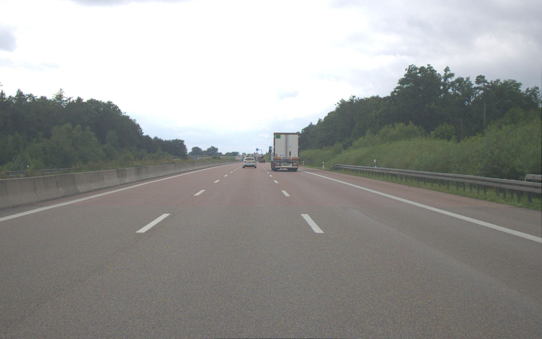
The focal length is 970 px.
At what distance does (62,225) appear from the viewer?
20.7 m

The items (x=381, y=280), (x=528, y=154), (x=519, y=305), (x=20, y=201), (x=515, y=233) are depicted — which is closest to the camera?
(x=519, y=305)

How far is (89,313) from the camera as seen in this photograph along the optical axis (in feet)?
30.6

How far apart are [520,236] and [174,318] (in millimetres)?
10828

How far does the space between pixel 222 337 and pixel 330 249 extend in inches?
305

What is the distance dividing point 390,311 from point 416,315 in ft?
1.07

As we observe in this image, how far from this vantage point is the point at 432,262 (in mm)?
14087

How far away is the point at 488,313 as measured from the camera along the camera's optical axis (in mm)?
9649

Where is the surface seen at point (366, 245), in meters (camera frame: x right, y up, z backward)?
(1.66, -1.34, -16.57)

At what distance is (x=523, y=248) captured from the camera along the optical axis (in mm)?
16091

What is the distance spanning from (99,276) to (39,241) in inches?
192

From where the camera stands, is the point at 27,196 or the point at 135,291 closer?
the point at 135,291

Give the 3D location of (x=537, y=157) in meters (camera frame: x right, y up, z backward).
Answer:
(11.33, 0.37, -40.91)

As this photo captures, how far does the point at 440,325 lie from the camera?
8.72m

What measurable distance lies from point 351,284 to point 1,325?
446 centimetres

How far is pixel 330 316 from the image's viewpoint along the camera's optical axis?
9.25m

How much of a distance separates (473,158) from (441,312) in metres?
44.1

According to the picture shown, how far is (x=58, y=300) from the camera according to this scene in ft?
33.3

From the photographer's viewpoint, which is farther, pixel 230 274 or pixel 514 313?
pixel 230 274

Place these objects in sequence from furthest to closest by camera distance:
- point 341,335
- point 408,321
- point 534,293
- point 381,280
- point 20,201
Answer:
point 20,201, point 381,280, point 534,293, point 408,321, point 341,335

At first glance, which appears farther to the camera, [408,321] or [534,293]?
[534,293]

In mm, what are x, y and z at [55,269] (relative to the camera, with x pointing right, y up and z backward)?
(-2858, -1375, -12940)

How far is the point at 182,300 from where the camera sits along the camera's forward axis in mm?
10259
